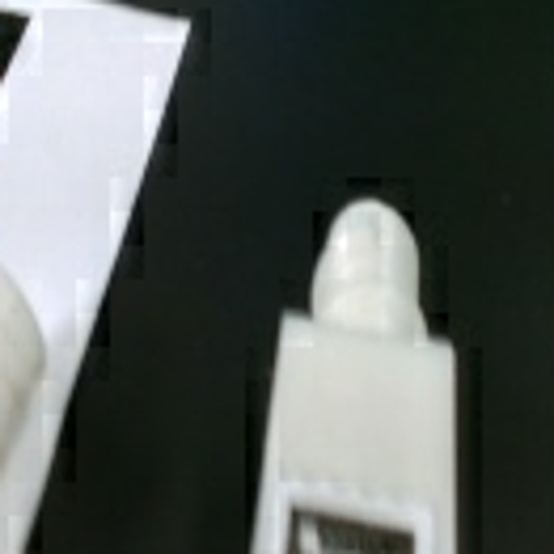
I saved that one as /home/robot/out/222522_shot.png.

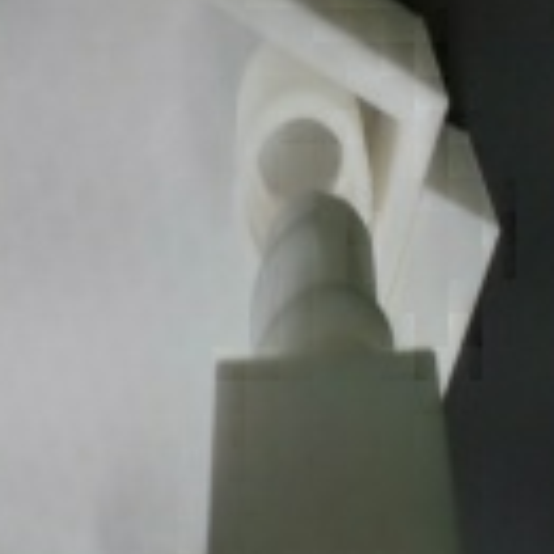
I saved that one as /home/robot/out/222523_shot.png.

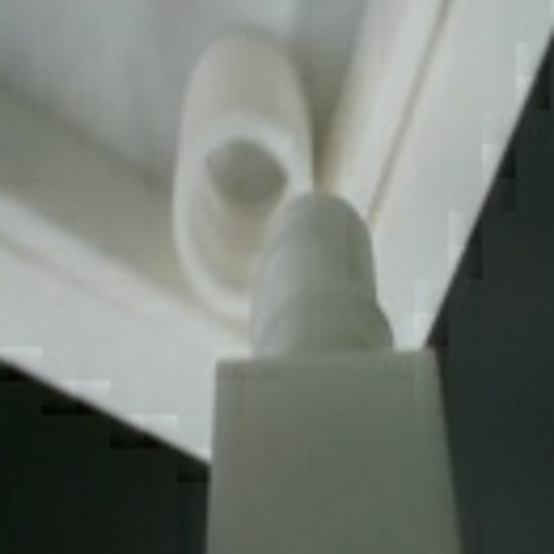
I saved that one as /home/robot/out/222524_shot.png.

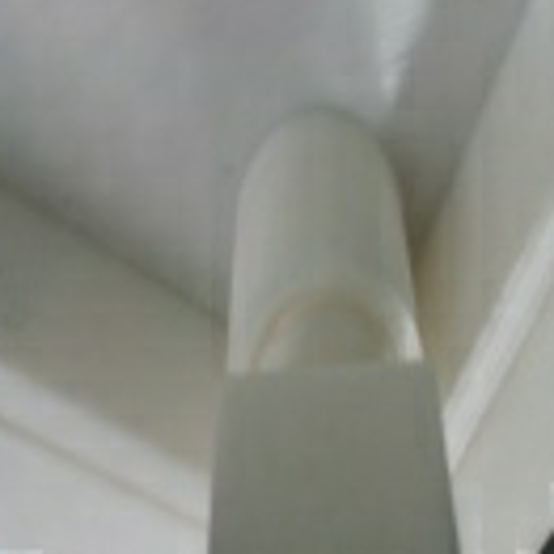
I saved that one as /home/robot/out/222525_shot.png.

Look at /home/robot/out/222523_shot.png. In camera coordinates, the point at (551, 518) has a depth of 22.6 cm.
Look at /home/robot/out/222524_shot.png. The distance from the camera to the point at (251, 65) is 16.0 cm.
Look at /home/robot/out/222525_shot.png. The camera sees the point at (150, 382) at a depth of 11.8 cm.
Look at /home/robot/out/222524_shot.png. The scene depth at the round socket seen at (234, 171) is 17.0 cm.
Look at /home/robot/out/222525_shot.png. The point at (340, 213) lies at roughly 10.4 cm from the camera.
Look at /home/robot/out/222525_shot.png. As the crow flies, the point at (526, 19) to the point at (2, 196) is 9.3 cm.
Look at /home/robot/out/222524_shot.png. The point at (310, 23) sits 16.4 cm from the camera.
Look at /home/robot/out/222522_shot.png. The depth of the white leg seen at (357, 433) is 11.0 cm.
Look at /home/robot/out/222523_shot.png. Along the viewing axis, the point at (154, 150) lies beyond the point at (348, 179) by 2.9 cm.
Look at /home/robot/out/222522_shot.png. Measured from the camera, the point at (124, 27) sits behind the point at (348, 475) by 10.5 cm.
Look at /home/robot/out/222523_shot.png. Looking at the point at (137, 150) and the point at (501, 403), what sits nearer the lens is the point at (137, 150).
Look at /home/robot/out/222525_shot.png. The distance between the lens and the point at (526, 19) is 11.1 cm.
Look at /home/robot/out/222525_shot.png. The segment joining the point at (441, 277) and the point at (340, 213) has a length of 2.5 cm.
